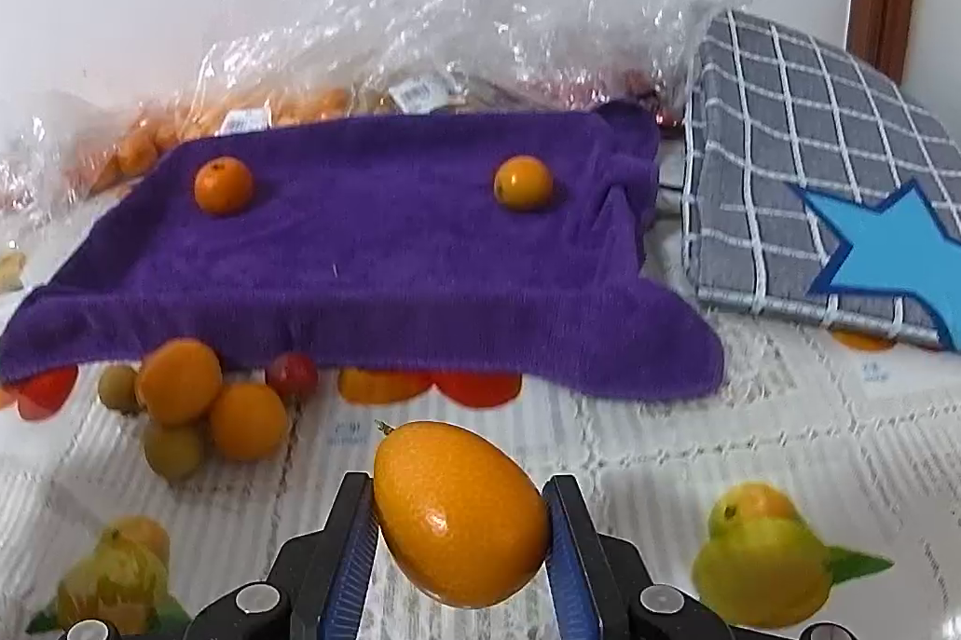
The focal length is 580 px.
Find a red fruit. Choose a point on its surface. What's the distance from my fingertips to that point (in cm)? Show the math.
Where the fingertips would meet: at (464, 502), depth ≈ 12.9 cm
Red fruit: at (472, 388), depth ≈ 24.8 cm
Forward = object depth - fingertip depth = 24.8 - 12.9 = 11.9 cm
Right of the fingertips ≈ 0.4 cm
Down from the fingertips ≈ -1.7 cm
Straight-line distance = √(forward² + right² + down²) = √(11.9² + 0.4² + (-1.7)²) = 12.0 cm
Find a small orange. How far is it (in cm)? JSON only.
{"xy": [223, 183], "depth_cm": 35.5}
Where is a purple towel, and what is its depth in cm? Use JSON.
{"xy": [373, 246], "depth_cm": 32.4}
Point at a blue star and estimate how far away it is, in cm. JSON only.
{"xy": [896, 246], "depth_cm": 25.8}
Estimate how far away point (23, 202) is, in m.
0.386
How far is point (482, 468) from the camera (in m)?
0.105
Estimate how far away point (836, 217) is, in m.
0.284
